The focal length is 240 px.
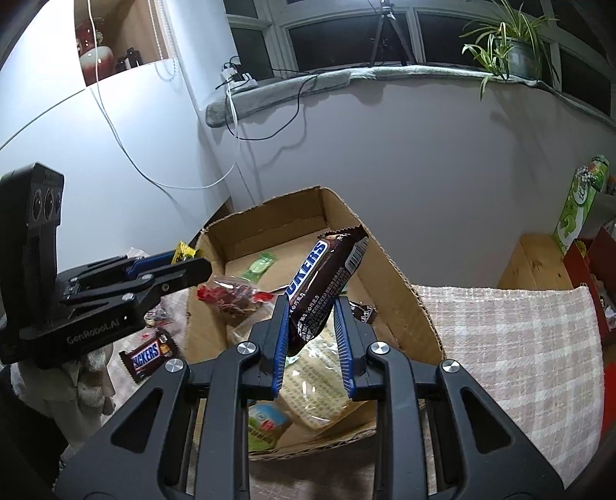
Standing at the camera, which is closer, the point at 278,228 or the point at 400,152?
the point at 278,228

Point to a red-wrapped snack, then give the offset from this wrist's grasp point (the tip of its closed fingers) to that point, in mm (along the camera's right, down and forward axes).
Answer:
[230, 294], offset (-77, 13, 85)

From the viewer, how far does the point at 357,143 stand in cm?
52.9

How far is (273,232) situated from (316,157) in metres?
0.36

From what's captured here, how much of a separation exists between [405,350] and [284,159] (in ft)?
1.88

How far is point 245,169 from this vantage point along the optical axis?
685 mm

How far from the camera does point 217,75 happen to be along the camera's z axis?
60.1 cm

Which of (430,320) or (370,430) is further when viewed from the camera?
(430,320)

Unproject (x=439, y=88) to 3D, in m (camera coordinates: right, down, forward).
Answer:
(0.277, -0.331, 0.372)

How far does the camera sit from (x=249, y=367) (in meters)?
0.07

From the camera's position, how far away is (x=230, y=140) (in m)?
0.63

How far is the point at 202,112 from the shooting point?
1.893 ft

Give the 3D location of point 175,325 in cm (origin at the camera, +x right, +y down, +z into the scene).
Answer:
(-16.8, 10.3, 24.9)

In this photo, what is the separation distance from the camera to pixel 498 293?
0.614 feet

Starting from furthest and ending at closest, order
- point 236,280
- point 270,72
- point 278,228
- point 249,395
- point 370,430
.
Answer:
point 270,72
point 278,228
point 236,280
point 370,430
point 249,395

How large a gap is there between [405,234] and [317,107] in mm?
428

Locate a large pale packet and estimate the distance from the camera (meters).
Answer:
(316,380), 0.141 meters

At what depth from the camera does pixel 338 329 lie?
3.92 inches

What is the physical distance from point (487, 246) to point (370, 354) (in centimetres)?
73.1
